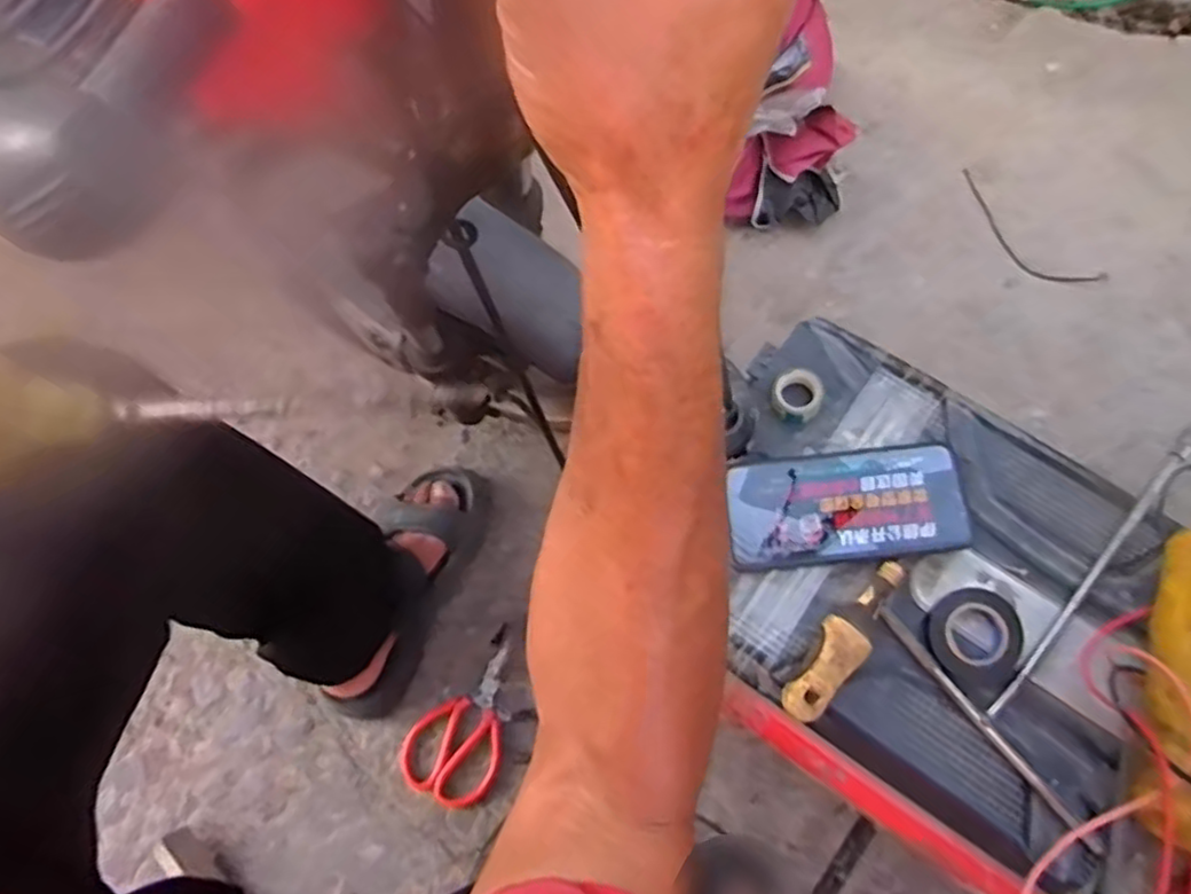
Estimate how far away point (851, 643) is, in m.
0.469
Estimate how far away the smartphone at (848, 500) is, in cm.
51.6
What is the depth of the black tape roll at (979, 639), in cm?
48.1
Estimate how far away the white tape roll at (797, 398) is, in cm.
55.0
